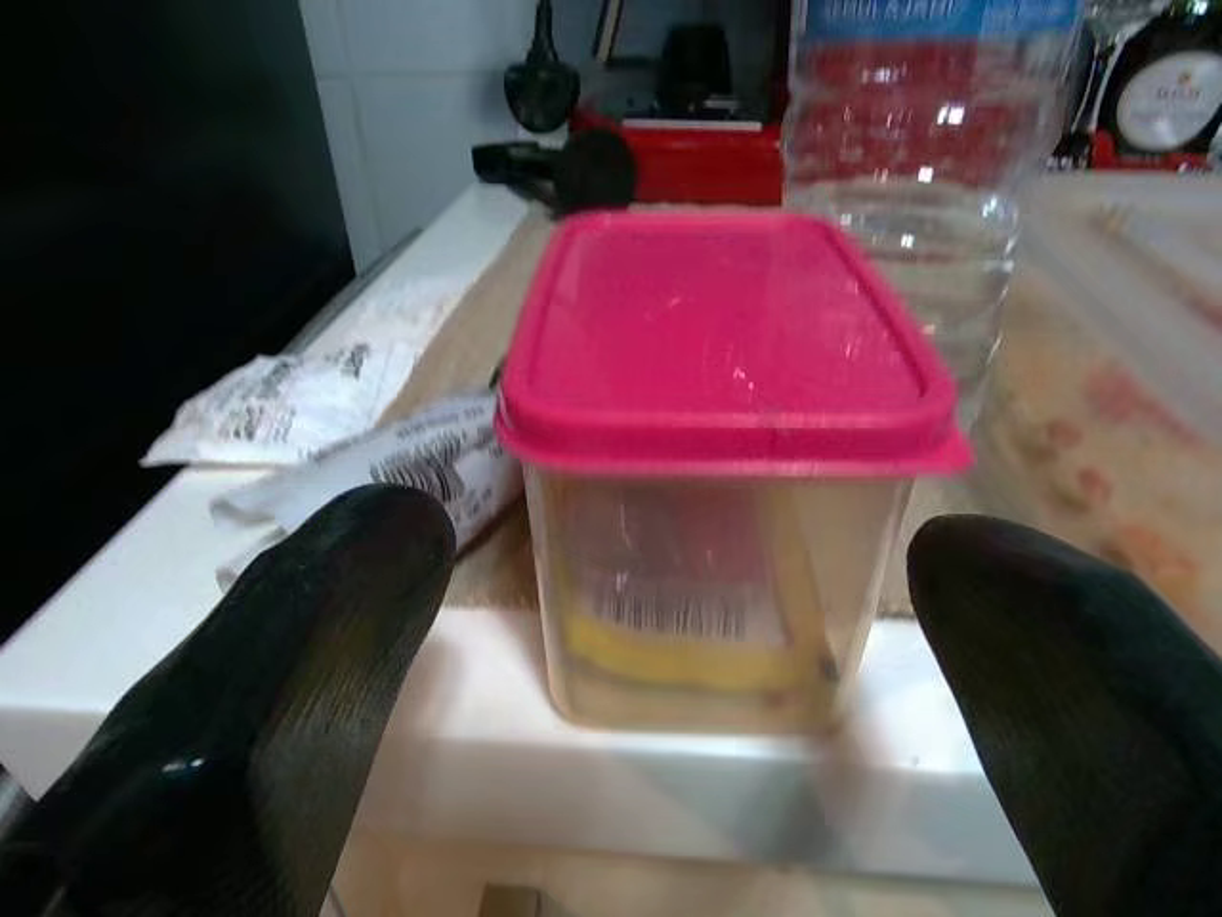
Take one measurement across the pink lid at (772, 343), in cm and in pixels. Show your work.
Physical span ≈ 6.5 cm
Opposite edges: (512, 343), (928, 343)
Span in pixels = 928 − 512 = 416 px
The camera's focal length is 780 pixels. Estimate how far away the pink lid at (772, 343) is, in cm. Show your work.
Distance = focal length × physical span / span in pixels = 780 × 6.5 / 416 = 12.2 cm
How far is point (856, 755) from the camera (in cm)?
13.5
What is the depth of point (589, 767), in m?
0.142
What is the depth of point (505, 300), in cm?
32.4
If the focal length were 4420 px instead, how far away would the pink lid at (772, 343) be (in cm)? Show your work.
Distance = focal length × physical span / span in pixels = 4420 × 6.5 / 416 = 69.1 cm
